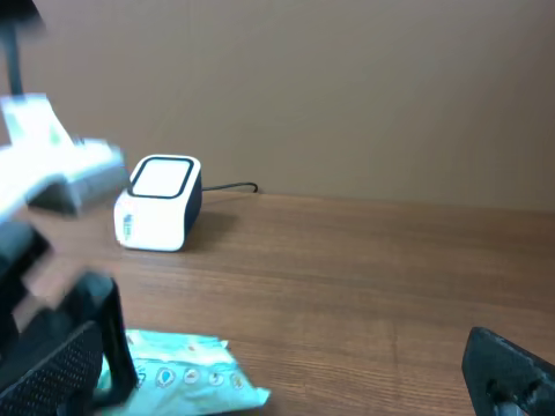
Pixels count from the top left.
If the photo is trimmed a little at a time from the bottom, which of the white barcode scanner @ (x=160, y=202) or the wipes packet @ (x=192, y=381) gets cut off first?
the wipes packet
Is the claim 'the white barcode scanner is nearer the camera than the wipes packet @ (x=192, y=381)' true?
no
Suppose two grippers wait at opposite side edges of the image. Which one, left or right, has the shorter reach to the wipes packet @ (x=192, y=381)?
left
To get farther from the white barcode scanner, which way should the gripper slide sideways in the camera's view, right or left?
right
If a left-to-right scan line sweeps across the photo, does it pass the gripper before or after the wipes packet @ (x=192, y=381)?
after
